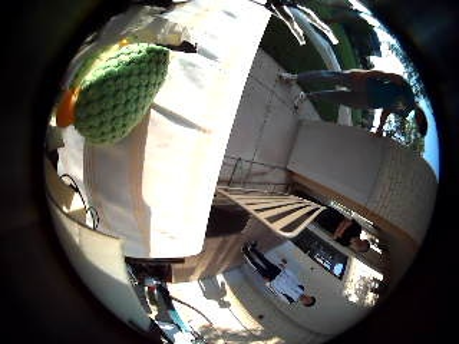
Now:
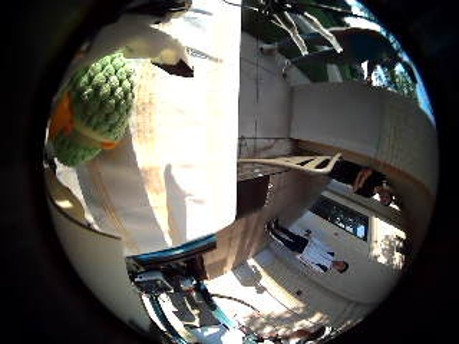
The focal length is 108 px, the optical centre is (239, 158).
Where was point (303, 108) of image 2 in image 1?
[306, 143]
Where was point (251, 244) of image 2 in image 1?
[224, 260]
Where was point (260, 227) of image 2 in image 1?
[236, 246]
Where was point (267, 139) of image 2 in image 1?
[263, 166]
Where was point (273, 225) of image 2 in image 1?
[249, 248]
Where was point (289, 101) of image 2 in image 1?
[294, 132]
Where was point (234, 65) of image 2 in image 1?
[223, 132]
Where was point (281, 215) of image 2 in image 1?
[260, 241]
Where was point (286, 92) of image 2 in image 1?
[293, 124]
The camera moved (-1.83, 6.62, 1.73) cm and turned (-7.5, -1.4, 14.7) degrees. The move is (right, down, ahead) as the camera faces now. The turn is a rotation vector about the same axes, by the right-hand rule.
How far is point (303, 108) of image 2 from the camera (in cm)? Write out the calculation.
In image 1: (306, 143)
Lens distortion: too large to triangulate
Estimated depth ≈ 118.6 cm
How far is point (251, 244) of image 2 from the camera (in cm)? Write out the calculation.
In image 1: (224, 260)
Lens distortion: too large to triangulate
Estimated depth ≈ 186.5 cm
